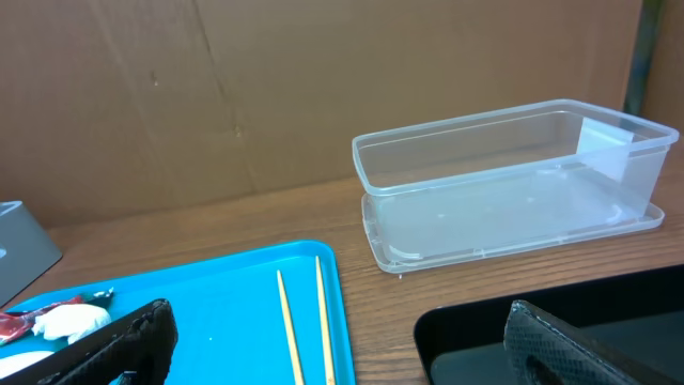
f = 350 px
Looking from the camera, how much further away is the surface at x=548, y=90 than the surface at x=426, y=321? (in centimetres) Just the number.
31.2
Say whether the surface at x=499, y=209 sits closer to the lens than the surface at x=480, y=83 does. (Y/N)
Y
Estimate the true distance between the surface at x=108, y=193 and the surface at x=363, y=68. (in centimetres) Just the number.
51.2
